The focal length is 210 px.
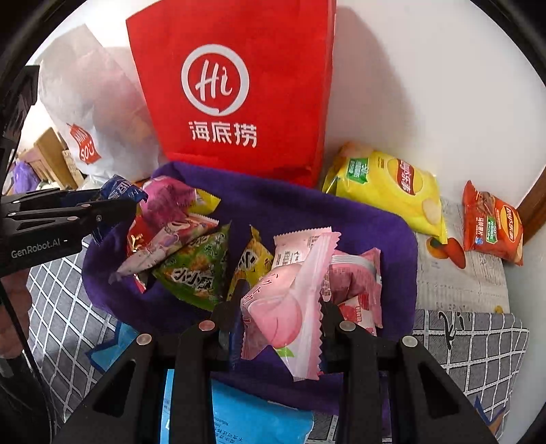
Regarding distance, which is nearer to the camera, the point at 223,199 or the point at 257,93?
the point at 257,93

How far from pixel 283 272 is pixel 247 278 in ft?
0.20

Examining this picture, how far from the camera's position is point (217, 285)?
18.2 cm

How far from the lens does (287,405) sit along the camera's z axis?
0.11 meters

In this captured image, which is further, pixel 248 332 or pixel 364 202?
pixel 364 202

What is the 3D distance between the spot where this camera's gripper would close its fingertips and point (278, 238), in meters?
0.06

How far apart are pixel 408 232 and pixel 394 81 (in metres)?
0.20

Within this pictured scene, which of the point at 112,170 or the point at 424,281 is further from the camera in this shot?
the point at 112,170

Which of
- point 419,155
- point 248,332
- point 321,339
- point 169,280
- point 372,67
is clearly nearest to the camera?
point 321,339

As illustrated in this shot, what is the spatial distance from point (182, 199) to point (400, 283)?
0.24 metres

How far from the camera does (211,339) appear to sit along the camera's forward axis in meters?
0.07

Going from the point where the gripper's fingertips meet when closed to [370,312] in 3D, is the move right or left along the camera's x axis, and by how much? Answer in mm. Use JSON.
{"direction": "right", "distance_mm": 71}

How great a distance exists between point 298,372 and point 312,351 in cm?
1.2

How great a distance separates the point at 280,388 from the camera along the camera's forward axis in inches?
5.14

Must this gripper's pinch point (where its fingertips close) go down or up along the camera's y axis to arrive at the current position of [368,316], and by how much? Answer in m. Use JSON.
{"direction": "down", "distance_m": 0.028}

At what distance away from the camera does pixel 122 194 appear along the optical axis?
5.23 inches

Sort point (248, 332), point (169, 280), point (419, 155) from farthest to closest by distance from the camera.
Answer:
point (419, 155)
point (169, 280)
point (248, 332)

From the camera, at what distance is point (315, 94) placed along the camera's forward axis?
0.492 feet

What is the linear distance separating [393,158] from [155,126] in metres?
0.34

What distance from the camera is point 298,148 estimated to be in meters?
0.20

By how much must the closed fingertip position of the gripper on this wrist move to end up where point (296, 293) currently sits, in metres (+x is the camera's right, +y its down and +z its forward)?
(0.007, -0.010, -0.039)

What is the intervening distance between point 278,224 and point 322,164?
0.401 ft

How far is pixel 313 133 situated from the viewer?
0.18 meters

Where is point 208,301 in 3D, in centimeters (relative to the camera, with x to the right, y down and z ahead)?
(-6.2, 6.2, 17.4)

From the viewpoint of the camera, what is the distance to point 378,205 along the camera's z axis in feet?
0.75

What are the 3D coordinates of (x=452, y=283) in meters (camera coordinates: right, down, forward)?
(0.227, 0.066, 0.196)

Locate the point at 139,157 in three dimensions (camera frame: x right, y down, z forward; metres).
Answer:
(-0.222, -0.121, 0.269)
